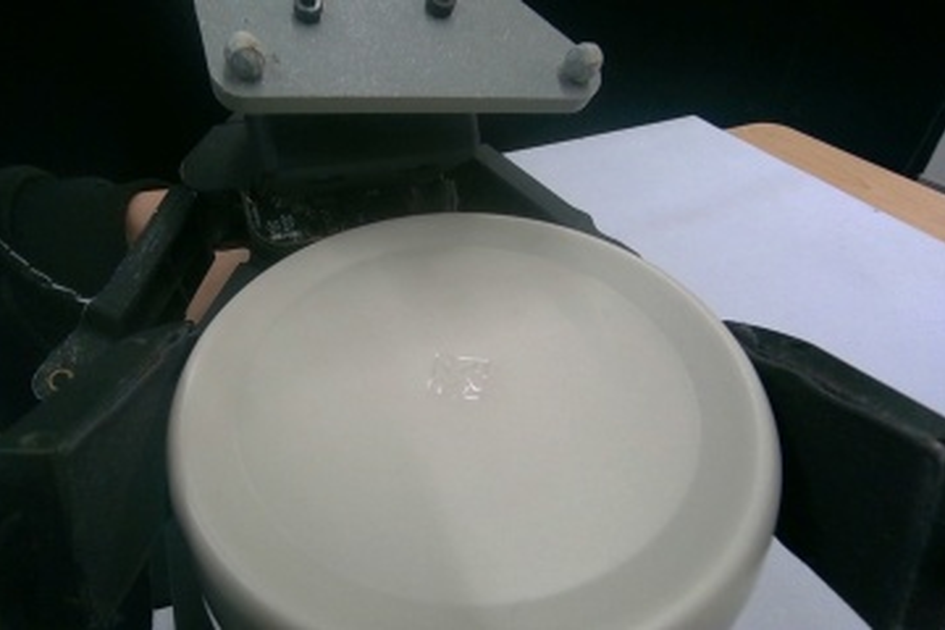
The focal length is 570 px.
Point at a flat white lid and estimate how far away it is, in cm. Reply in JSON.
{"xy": [476, 421], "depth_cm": 7.2}
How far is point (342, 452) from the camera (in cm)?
6.9
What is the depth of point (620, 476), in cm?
6.7
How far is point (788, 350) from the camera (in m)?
0.079
